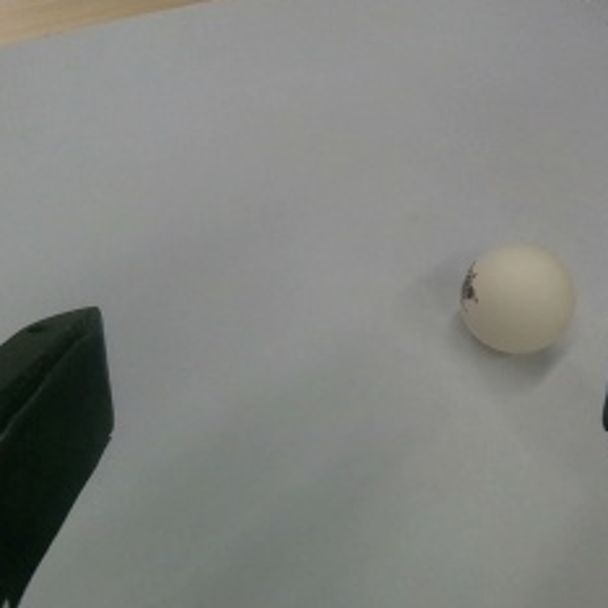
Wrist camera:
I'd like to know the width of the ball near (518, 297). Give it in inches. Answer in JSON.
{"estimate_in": 1.5}
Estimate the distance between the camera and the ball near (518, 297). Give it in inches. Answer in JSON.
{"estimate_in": 7.5}
